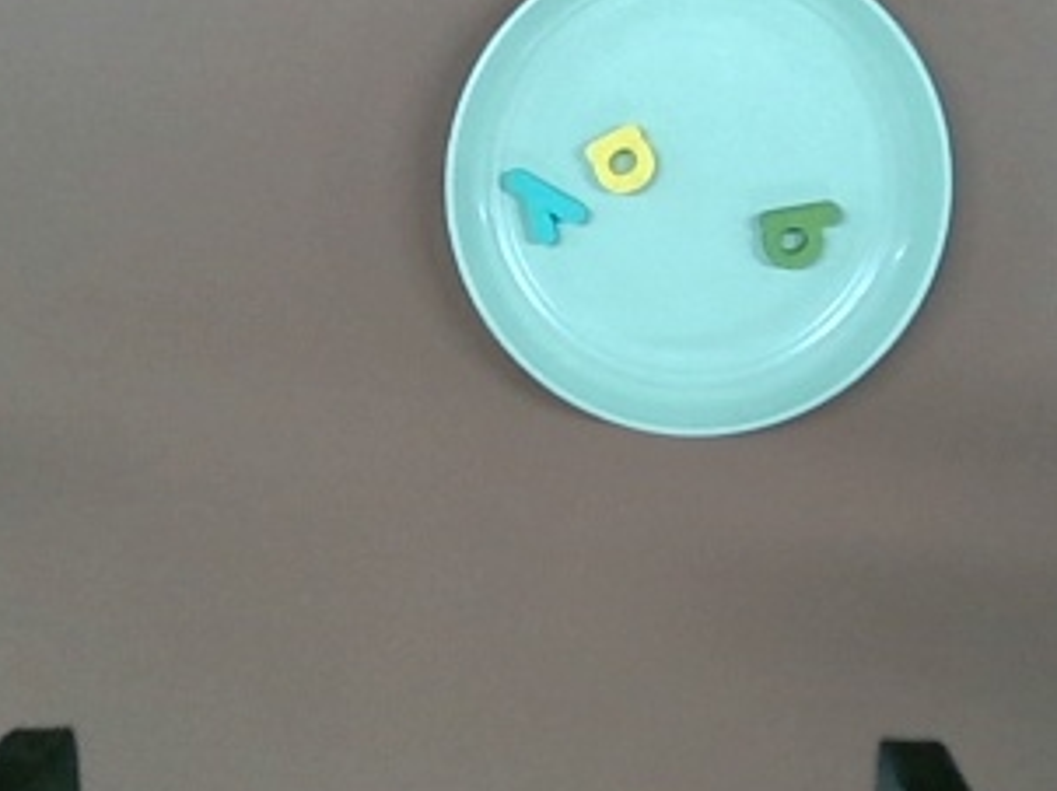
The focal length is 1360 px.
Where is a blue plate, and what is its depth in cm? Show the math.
Position in the image: (698, 155)
Edges: (446, 185), (950, 185)
Size in the image = 950 - 446 = 504 px
Real size: about 19.8 cm
Distance = focal length * real size / size in the image = 1360 * 19.8 / 504 = 53.4 cm
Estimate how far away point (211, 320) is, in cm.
57.0
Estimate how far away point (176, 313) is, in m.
0.570
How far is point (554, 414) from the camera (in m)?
0.573
